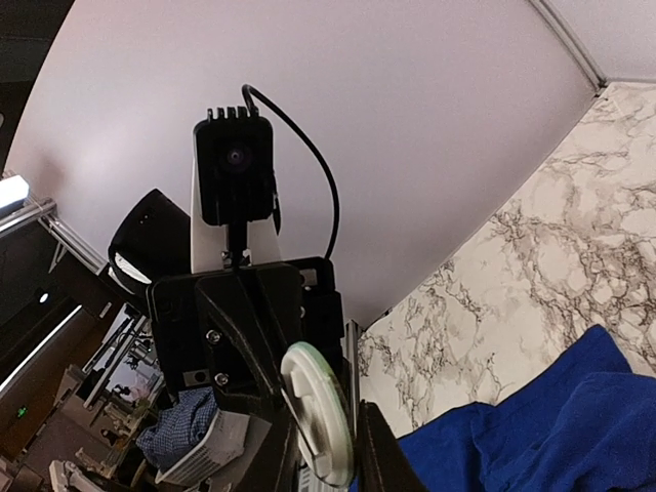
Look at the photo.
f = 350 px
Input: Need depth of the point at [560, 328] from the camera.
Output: 12.1 inches
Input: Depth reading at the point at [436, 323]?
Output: 19.8 inches
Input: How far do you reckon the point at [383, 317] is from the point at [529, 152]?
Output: 17.0 inches
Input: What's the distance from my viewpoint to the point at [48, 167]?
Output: 25.3 inches
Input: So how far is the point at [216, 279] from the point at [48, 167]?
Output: 30.9 inches
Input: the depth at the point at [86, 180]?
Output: 25.7 inches
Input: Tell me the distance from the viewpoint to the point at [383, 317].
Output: 26.5 inches
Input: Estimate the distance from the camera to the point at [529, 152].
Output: 22.9 inches
